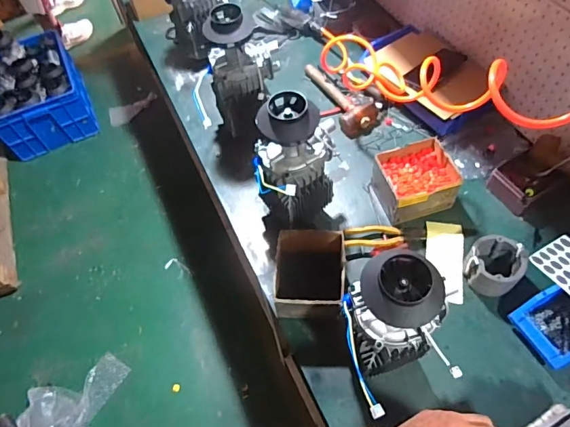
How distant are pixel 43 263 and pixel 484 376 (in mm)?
1691

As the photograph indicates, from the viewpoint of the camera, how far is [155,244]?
1.77 meters

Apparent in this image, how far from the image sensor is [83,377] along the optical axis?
5.070 feet

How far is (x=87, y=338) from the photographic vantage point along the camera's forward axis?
63.14 inches

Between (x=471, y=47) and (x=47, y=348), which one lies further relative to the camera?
(x=47, y=348)

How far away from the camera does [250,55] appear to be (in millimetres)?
959

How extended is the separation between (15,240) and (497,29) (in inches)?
76.41

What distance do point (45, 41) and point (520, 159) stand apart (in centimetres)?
225.7

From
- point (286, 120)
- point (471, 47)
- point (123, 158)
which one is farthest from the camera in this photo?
point (123, 158)

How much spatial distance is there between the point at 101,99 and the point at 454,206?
6.671ft

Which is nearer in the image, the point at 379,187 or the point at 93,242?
the point at 379,187

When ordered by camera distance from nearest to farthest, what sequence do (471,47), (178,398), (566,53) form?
(566,53) < (471,47) < (178,398)

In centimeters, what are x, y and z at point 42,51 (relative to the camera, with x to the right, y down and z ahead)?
(-123.8, -82.6, 215.9)

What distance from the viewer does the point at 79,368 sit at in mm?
1551

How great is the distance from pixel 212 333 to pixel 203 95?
868 mm

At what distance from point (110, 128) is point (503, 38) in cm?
184.2

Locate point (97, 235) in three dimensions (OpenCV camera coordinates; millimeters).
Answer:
(-814, 96, 1835)

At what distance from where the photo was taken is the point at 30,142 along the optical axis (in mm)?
2005

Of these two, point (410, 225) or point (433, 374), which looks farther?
point (410, 225)

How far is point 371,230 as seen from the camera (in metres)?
0.93

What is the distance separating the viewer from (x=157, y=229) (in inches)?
71.06

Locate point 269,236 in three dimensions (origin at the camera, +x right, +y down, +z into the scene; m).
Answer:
(-0.034, 0.051, 0.951)

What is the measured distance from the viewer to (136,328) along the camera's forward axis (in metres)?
1.60
